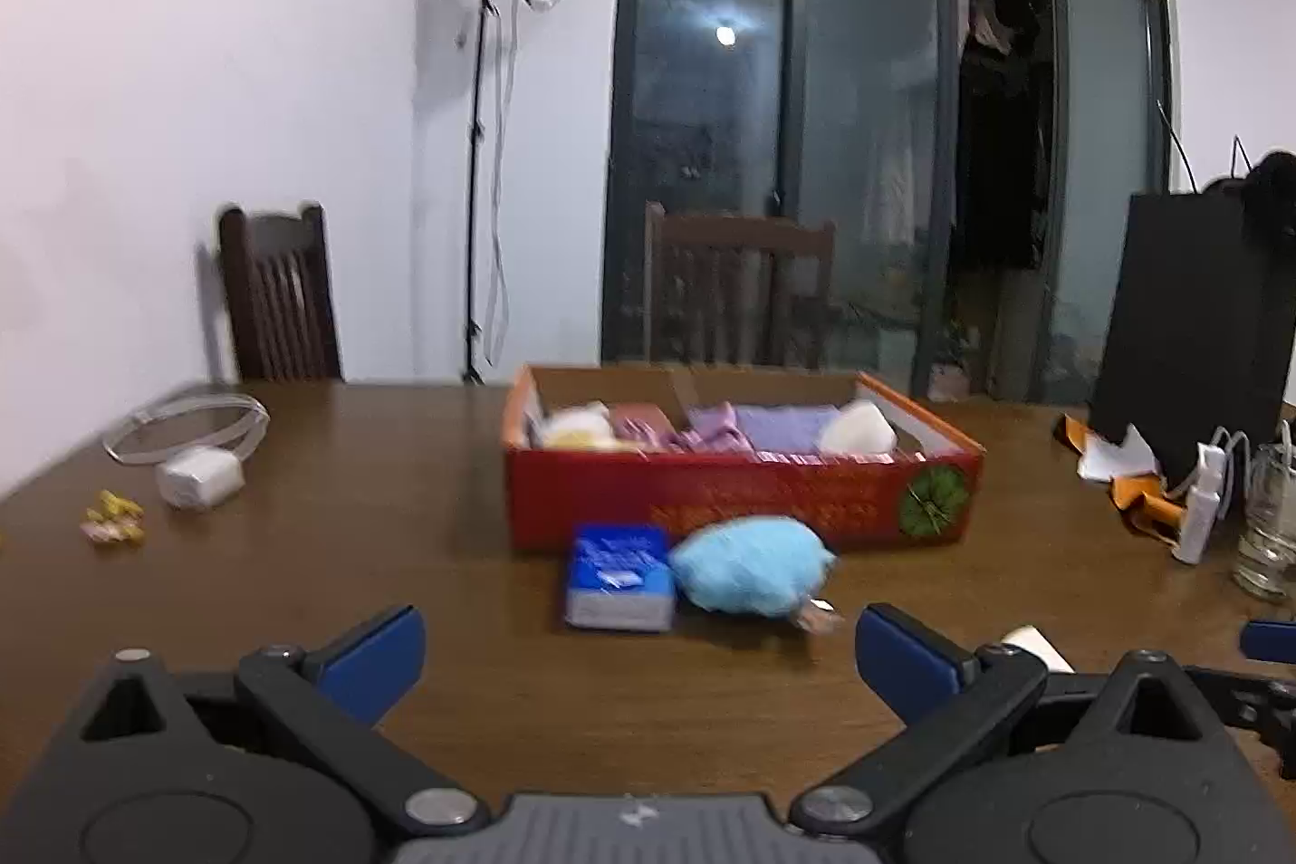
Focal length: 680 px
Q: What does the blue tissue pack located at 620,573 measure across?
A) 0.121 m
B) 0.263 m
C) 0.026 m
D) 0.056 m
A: D
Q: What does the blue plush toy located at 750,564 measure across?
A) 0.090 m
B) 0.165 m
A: A
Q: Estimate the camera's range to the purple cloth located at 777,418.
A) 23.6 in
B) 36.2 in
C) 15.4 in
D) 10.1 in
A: A
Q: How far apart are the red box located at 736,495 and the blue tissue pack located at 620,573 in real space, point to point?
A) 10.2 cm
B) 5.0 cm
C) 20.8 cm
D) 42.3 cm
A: A
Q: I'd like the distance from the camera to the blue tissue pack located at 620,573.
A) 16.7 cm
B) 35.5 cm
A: B
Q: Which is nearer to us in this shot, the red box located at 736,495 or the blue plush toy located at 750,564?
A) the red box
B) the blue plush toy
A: B
